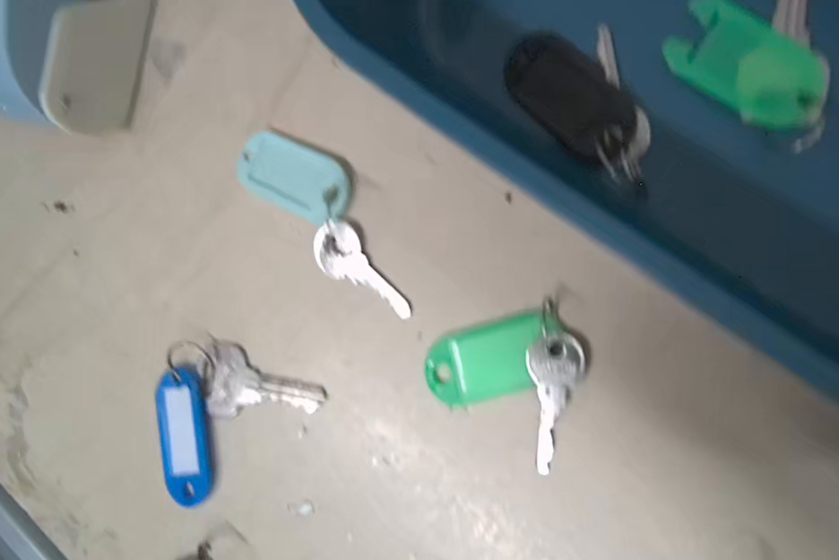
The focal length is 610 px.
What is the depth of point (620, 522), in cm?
18.9
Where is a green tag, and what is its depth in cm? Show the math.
Location: (476, 362)
Endpoints: (485, 324), (506, 394)
Apparent span = √((506 − 485)² + (394 − 324)²) = 73 px
Real span ≈ 2.2 cm
Depth = focal length × real span ÷ apparent span = 610 × 2.2 ÷ 73 = 18.4 cm
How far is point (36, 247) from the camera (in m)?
0.250
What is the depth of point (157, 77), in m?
0.236
